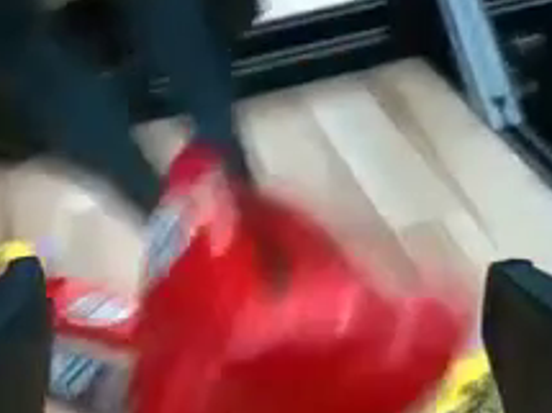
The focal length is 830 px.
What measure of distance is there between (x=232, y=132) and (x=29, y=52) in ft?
0.139

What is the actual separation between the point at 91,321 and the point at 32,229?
10.6 centimetres

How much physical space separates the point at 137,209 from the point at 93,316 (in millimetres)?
301

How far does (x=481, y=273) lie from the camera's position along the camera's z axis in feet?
1.461

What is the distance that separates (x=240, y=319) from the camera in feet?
0.316

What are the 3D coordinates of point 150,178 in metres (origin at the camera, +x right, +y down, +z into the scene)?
(-0.022, -0.005, 0.140)

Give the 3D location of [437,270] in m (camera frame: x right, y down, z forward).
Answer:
(0.083, 0.033, 0.449)

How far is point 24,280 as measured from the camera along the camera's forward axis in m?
0.097

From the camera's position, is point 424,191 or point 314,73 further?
point 314,73

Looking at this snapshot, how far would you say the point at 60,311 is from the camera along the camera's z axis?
1.419 ft

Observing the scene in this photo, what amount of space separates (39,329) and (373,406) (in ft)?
0.130

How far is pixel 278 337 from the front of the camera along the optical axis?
0.095m

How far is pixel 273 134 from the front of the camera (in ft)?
1.846

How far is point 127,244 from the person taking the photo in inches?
19.04

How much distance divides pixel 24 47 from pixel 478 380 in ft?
0.933

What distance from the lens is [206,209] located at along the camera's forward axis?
0.370 ft

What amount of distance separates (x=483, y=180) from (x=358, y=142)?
0.086 metres

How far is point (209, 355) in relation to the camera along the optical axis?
96 mm

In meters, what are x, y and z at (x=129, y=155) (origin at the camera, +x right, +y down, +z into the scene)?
(-0.026, -0.009, 0.142)
